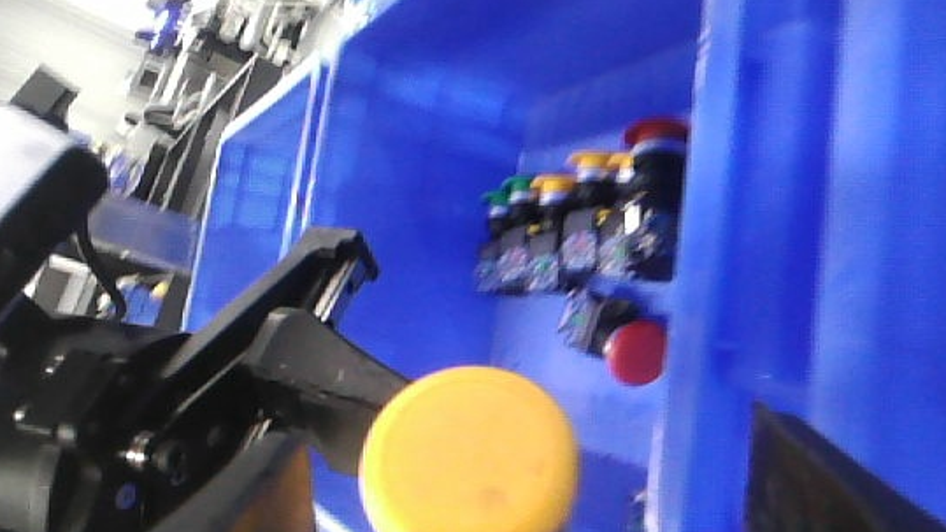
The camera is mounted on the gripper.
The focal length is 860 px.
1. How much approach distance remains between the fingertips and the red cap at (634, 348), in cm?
32.9 centimetres.
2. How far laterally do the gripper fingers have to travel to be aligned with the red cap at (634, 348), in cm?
Right: 6.3 centimetres.
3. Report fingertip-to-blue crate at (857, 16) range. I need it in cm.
14.5 centimetres.
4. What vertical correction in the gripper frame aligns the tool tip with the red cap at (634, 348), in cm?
Down: 14.6 centimetres.
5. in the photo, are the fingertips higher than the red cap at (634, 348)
No.
